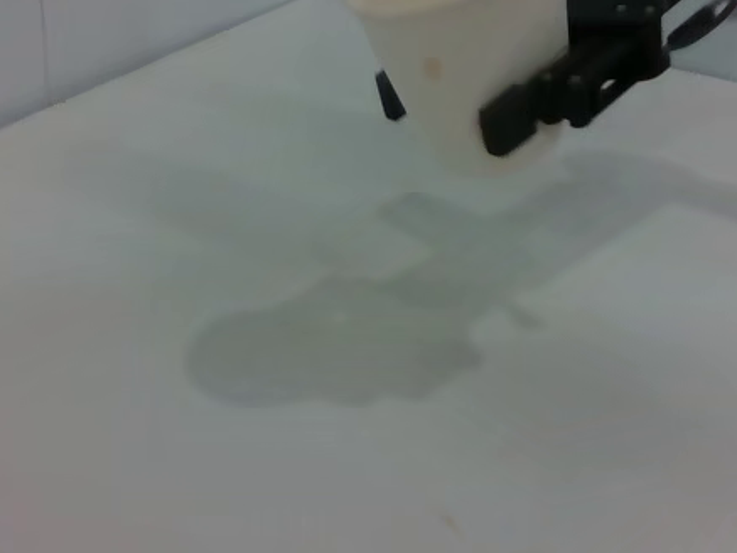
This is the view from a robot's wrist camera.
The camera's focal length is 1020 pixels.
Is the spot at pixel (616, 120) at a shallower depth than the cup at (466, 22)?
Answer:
nope
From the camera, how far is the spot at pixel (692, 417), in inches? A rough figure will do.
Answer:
approx. 18 in
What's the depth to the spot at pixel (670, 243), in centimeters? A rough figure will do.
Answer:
approx. 59 cm
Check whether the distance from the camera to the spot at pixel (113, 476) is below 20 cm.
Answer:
nope
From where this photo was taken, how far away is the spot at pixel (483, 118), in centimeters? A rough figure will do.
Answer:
approx. 36 cm
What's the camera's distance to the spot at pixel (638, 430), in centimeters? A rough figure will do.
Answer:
approx. 44 cm
